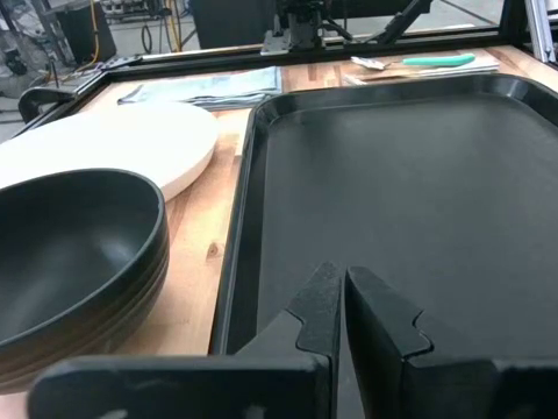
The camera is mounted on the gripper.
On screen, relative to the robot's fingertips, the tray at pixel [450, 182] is higher.
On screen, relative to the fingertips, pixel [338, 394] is lower.
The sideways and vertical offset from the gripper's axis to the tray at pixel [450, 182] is 0.12 m to the right and 0.04 m down.
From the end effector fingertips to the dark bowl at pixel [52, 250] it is 0.25 m.
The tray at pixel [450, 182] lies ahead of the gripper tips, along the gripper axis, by 0.24 m.
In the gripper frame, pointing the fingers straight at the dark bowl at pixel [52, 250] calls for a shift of 0.19 m to the left and 0.06 m down.
